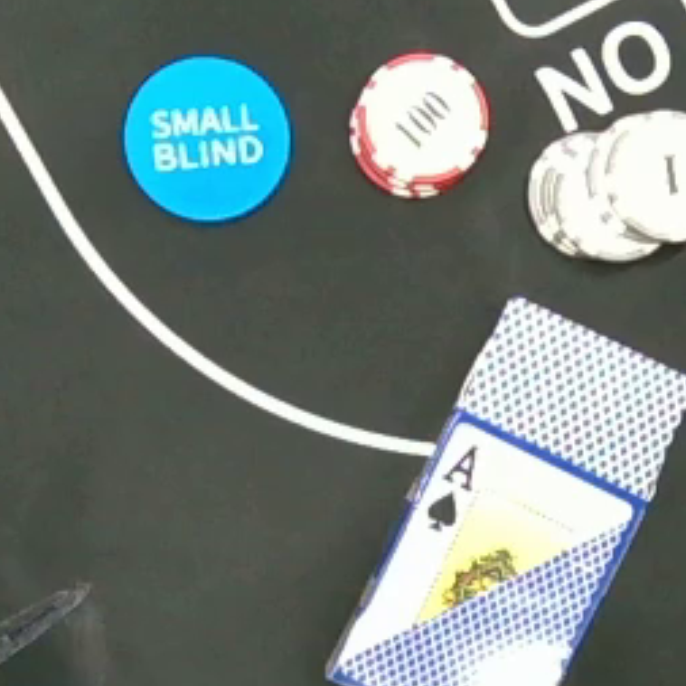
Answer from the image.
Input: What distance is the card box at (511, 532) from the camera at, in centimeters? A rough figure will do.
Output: 32cm
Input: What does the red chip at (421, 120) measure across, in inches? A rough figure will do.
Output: 2in
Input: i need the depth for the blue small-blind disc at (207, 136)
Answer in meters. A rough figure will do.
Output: 0.33m
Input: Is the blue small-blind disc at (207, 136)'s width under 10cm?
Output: yep
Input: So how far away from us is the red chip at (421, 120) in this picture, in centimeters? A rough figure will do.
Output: 33cm
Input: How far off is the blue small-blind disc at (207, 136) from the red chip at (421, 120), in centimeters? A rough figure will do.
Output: 7cm
